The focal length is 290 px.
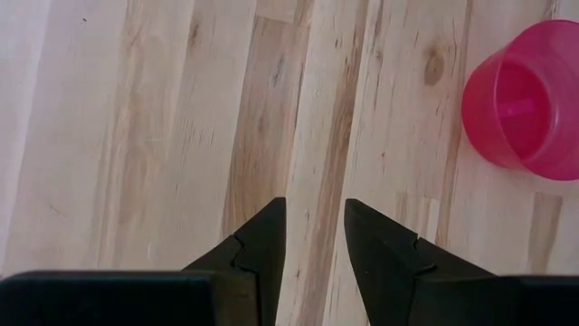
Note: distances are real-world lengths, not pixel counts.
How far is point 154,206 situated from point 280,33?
0.158 m

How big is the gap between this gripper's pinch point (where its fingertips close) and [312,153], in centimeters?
12.0

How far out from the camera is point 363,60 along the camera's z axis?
234 millimetres

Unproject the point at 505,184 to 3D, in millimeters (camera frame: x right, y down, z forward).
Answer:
(188, 16, 256)

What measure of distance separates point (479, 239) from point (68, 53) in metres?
0.348

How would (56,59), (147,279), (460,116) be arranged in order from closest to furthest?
(147,279) < (56,59) < (460,116)

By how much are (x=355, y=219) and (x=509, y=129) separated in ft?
0.791

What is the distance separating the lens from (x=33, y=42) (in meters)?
0.193

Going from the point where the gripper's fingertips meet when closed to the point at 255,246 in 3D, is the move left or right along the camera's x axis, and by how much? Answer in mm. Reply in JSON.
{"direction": "left", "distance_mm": 19}

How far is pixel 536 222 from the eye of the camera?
10.29 inches

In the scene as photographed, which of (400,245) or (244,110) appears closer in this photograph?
(400,245)

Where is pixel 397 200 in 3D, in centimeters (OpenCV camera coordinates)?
(8.6, 2.8, 23.8)

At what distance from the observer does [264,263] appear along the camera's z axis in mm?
64

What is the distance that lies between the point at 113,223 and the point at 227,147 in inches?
3.69

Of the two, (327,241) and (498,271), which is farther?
(498,271)

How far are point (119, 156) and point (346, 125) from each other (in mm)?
166

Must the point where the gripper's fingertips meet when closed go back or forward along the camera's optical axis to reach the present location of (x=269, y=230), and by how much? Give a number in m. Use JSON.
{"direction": "back", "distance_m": 0.032}

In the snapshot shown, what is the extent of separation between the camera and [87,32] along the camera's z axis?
0.199m

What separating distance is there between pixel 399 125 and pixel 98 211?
23.3 cm

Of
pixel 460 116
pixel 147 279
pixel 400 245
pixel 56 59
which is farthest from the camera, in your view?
pixel 460 116

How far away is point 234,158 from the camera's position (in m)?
0.215

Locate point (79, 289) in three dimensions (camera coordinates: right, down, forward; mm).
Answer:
(-25, 15, 34)

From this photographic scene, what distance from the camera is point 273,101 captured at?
221mm

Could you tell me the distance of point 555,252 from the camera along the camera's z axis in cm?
26.5

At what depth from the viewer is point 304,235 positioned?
224 mm

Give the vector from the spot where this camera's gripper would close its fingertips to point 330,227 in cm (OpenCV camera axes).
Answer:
(2.0, 2.9, 11.8)

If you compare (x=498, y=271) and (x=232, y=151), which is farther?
(x=498, y=271)
